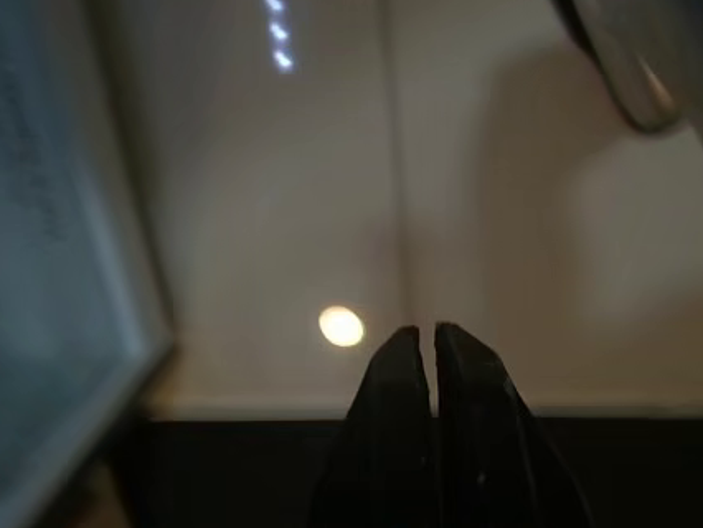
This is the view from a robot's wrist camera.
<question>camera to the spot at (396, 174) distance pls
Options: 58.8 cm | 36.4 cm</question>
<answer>58.8 cm</answer>
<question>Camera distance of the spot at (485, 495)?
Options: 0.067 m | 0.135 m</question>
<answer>0.067 m</answer>
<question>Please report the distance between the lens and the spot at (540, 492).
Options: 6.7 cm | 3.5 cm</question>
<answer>6.7 cm</answer>
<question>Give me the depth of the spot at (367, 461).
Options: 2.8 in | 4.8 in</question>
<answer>2.8 in</answer>
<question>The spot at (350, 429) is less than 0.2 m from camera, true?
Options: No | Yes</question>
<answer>Yes</answer>
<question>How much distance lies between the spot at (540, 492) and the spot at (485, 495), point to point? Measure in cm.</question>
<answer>0.6 cm</answer>
